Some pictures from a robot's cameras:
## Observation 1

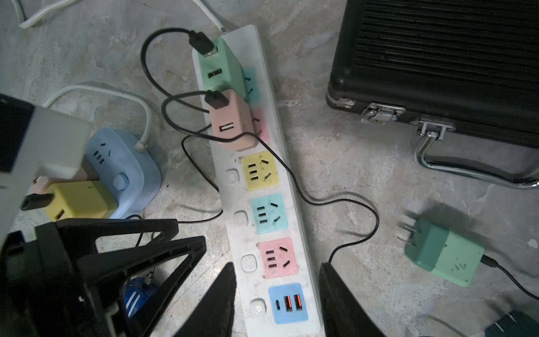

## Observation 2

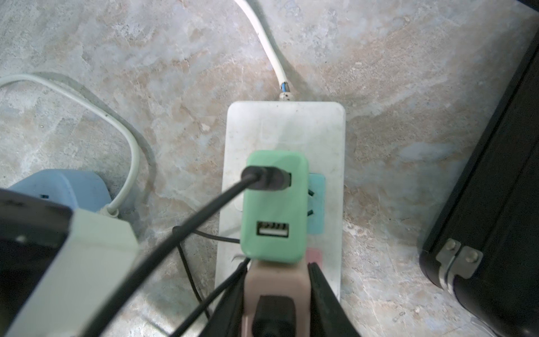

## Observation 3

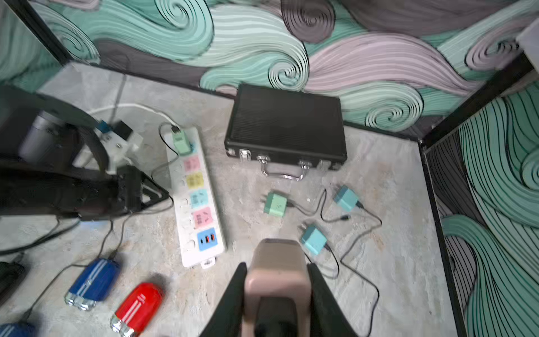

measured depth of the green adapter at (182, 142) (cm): 41
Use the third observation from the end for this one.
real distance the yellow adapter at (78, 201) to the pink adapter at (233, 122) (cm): 18
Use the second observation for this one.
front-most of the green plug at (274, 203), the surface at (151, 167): green plug at (274, 203)
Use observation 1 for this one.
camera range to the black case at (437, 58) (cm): 14
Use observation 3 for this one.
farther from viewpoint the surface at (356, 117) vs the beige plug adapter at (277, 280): surface at (356, 117)
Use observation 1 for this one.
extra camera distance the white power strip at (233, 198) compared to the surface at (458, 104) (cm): 6
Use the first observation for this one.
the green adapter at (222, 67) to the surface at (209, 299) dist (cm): 15
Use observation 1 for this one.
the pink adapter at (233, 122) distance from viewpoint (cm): 15
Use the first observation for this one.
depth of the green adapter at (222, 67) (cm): 15
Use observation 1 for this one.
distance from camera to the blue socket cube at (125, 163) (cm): 22
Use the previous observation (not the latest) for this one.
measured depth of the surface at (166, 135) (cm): 16
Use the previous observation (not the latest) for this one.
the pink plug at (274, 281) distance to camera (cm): 7
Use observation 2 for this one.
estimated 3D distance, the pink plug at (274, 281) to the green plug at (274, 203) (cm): 3
